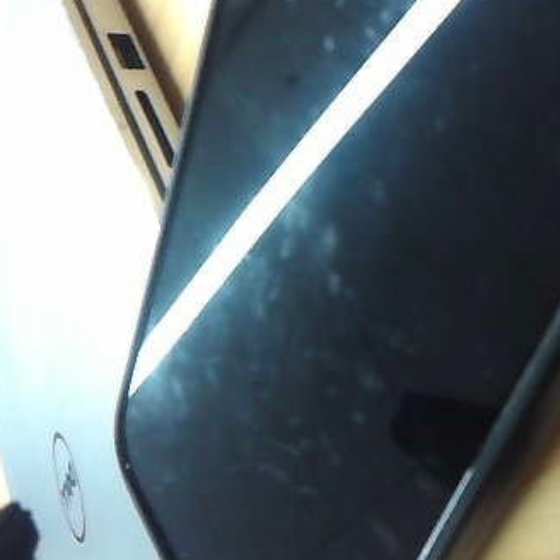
What's the hand-relative offset to the black phone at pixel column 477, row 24 in cm? Count right and down and forward as positive.
Answer:
(1.9, -5.6, 2.6)
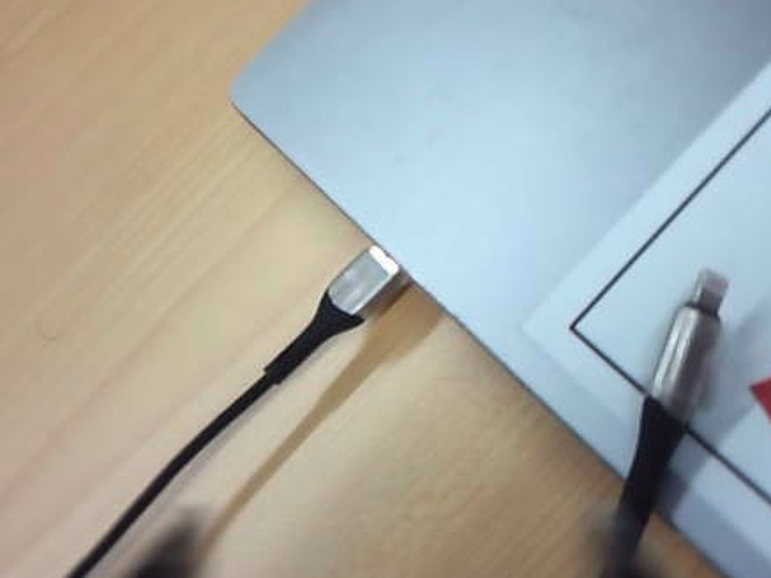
What's the hand-relative offset to the silver laptop in cm? Positive means right and down and forward.
Answer:
(1.2, -1.1, 12.7)
